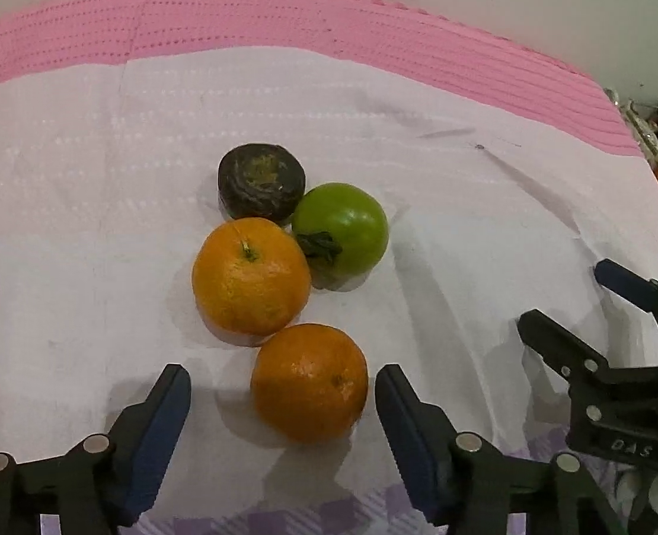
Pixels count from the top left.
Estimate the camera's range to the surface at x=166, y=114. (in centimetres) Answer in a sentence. As far as I can tell, the surface at x=166, y=114 is 16.8 centimetres from the camera.
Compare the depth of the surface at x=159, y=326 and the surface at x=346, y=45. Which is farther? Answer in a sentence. For the surface at x=159, y=326 versus the surface at x=346, y=45, the deeper object is the surface at x=346, y=45.
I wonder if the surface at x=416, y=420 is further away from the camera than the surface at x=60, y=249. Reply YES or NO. NO
